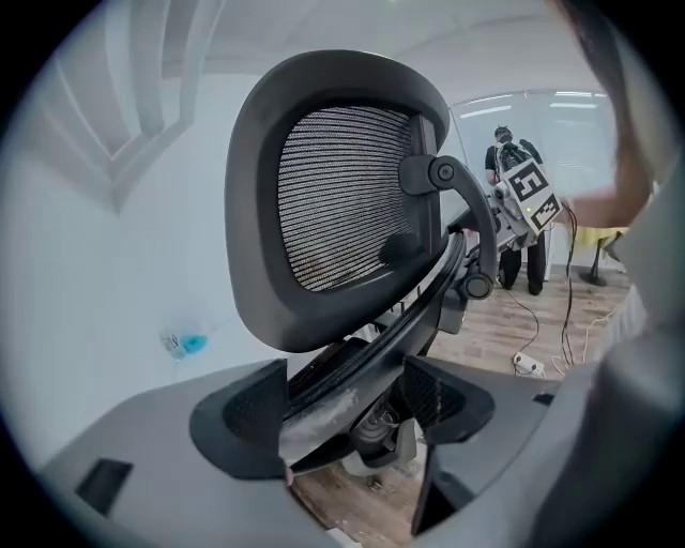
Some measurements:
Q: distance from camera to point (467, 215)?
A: 255 millimetres.
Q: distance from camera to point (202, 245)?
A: 696 millimetres.
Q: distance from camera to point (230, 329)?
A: 753 millimetres.
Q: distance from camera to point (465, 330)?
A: 1180 millimetres.
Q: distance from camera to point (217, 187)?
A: 706 millimetres.
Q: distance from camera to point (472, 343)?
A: 1046 millimetres.
